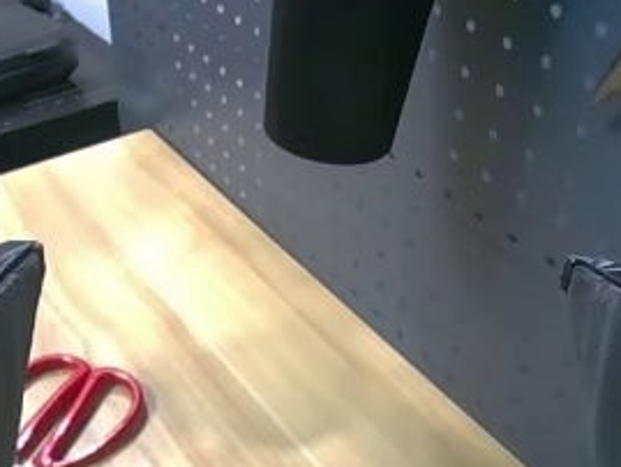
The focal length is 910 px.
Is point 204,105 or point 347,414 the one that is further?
point 204,105

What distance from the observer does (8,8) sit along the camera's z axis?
1.189 metres

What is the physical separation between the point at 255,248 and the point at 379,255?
136 millimetres

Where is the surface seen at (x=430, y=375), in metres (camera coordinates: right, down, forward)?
(0.072, 0.088, 0.576)

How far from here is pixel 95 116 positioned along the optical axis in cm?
111.0

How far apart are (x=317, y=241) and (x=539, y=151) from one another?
0.758 ft

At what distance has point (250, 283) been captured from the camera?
0.651m

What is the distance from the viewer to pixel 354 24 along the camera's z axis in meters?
0.363

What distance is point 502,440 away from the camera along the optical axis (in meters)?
0.535

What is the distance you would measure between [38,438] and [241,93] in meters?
0.280

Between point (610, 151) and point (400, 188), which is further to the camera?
point (400, 188)

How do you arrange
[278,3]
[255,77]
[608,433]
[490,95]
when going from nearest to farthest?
[608,433], [278,3], [490,95], [255,77]

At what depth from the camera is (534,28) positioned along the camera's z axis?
0.414 meters

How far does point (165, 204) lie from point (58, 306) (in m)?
0.143

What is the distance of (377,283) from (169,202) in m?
0.222

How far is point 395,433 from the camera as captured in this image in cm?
54.2

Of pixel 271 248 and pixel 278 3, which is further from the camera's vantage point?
pixel 271 248

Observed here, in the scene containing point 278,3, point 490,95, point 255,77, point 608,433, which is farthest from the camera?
point 255,77

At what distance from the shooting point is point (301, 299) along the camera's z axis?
638 millimetres

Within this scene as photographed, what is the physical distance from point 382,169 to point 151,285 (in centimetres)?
19.9

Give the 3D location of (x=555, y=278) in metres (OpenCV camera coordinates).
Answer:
(0.117, 0.022, 0.456)

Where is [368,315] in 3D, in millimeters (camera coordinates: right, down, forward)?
(36, 54, 615)

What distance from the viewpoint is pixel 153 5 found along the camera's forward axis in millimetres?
740
